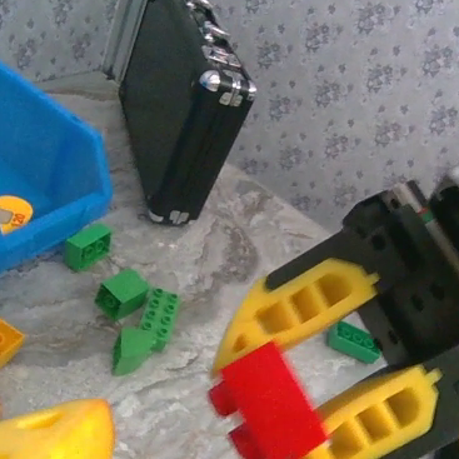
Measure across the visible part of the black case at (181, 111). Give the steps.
Actual span ≈ 27.4 cm
Endpoints: (150, 217), (212, 8)
Apparent span = √((212 − 150)² + (217 − 8)²) = 218 px
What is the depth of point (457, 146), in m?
0.743
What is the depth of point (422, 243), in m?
0.178
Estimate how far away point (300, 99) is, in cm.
80.6
